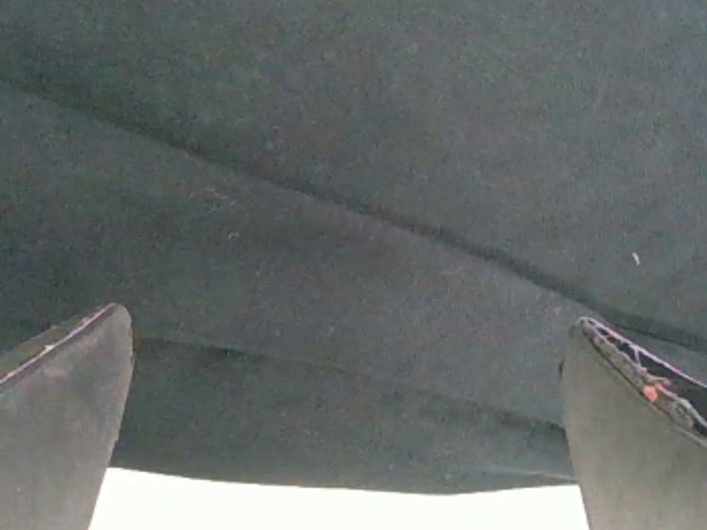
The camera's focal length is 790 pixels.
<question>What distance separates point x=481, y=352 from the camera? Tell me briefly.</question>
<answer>Point x=481, y=352 lies at roughly 248 millimetres from the camera.</answer>
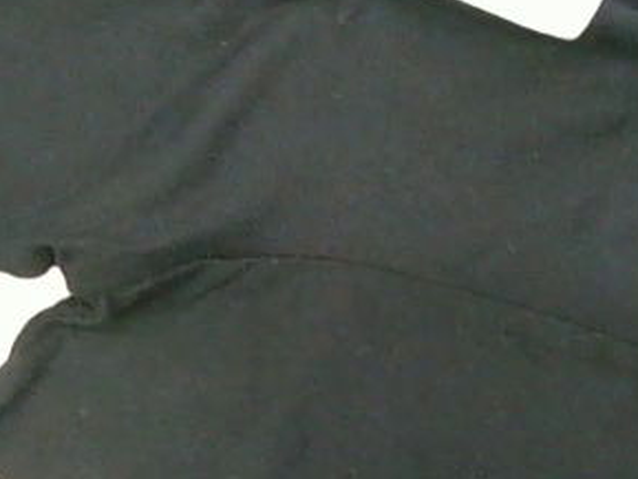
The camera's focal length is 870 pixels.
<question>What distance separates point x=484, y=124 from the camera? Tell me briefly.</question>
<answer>Point x=484, y=124 lies at roughly 235 millimetres from the camera.</answer>
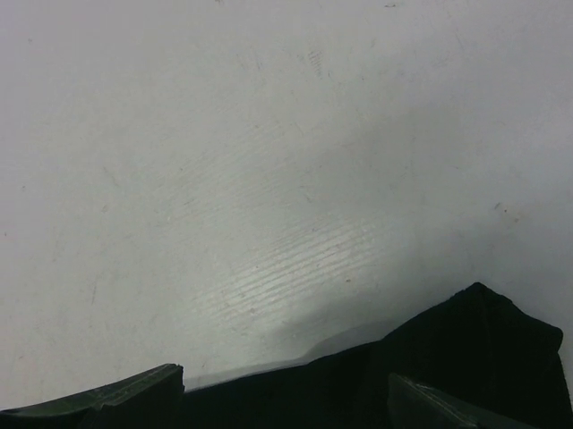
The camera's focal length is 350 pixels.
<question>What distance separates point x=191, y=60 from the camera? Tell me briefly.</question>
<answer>Point x=191, y=60 lies at roughly 219 millimetres from the camera.</answer>
